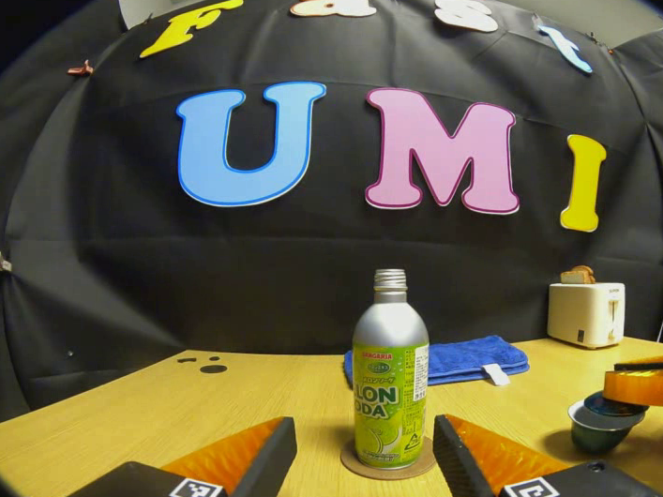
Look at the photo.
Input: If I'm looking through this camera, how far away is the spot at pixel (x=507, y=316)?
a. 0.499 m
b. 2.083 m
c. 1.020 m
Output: a
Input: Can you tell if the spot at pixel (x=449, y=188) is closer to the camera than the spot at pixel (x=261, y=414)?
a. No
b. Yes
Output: a
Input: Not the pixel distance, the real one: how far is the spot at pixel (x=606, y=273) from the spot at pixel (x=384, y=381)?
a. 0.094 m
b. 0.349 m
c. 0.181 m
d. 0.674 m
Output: d
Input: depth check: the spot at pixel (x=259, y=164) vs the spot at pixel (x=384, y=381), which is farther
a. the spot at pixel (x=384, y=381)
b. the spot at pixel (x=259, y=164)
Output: b
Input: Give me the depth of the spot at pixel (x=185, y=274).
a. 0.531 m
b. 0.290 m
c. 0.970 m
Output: a
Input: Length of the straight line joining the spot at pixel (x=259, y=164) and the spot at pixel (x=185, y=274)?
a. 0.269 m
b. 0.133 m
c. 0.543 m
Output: a
